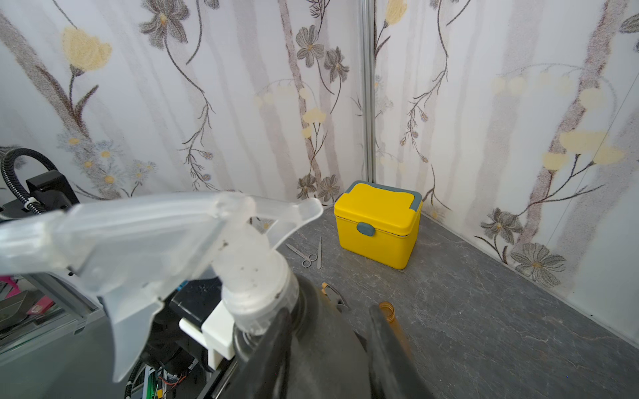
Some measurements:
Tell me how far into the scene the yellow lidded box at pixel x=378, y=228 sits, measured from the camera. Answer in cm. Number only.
57
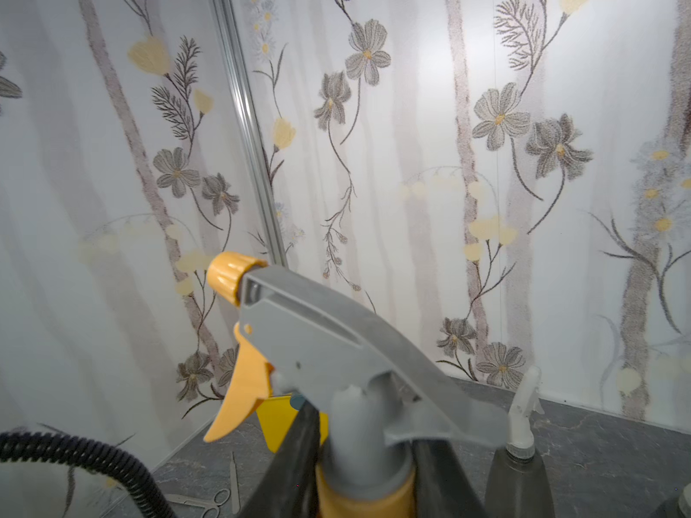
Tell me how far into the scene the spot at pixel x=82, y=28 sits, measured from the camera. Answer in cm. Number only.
53
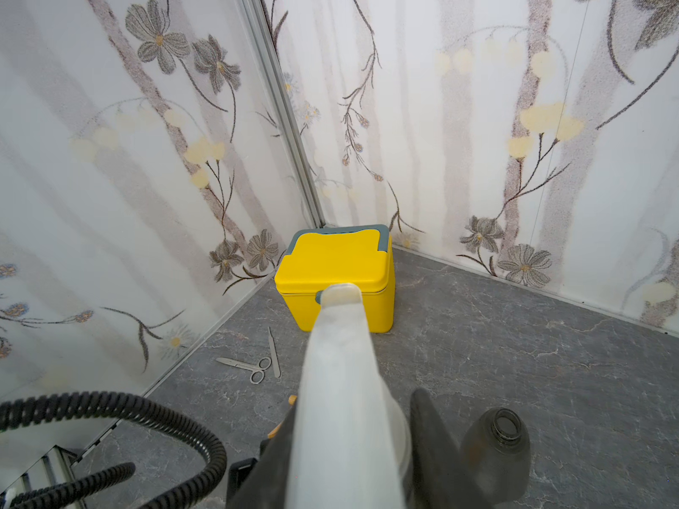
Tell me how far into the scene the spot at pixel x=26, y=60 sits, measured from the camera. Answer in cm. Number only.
43
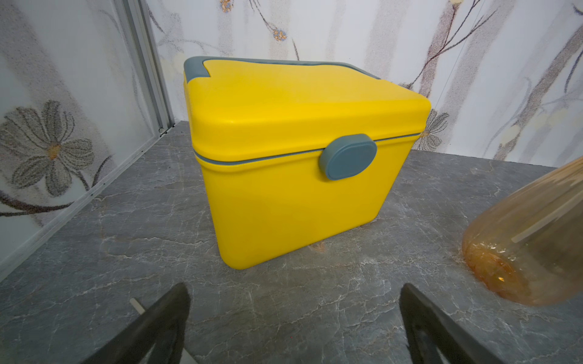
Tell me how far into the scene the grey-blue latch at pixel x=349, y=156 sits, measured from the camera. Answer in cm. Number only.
15
